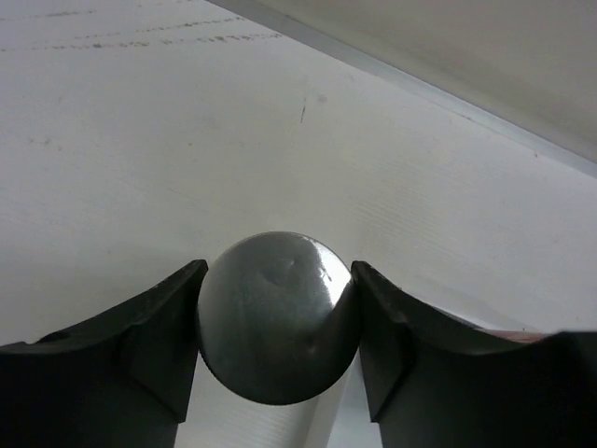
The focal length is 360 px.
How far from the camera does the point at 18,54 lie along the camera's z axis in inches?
10.94

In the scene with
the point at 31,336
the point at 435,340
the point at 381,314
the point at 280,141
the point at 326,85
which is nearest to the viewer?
the point at 435,340

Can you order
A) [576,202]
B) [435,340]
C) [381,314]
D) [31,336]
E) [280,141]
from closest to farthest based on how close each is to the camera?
1. [435,340]
2. [381,314]
3. [31,336]
4. [280,141]
5. [576,202]

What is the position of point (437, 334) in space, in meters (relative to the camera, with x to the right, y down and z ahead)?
(0.029, 0.021, 0.073)

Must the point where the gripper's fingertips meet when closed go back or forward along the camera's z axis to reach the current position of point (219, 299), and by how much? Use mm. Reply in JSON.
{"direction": "back", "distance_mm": 34}

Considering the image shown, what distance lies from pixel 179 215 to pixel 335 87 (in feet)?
0.574

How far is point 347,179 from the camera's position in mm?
302

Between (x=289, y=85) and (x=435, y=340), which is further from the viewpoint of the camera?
(x=289, y=85)

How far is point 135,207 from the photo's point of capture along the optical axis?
0.875 feet

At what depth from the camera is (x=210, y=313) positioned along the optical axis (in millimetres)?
114

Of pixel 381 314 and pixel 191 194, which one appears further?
pixel 191 194

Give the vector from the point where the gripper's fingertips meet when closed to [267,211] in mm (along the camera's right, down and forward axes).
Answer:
(-14, -30, 134)

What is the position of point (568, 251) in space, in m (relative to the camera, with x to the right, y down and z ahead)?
(0.251, 0.020, 0.326)

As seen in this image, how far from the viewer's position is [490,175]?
0.329 m

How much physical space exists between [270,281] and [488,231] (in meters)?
0.267

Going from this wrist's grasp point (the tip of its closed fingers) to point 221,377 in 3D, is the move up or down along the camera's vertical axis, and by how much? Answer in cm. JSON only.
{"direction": "down", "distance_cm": 2.8}

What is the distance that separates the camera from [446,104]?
0.343 meters

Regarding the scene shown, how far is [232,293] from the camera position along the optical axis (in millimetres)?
115

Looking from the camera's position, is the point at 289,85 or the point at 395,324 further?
the point at 289,85

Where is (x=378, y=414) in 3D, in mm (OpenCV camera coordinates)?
(25, 54, 105)

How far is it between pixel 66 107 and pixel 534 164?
409 millimetres

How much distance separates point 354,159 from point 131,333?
25.7cm

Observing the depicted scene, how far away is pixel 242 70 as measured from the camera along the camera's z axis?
308 millimetres

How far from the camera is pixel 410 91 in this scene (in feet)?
1.102

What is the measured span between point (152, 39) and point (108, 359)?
30.4 centimetres

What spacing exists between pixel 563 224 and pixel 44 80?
458 millimetres

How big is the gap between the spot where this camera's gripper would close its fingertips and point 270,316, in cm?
3.9
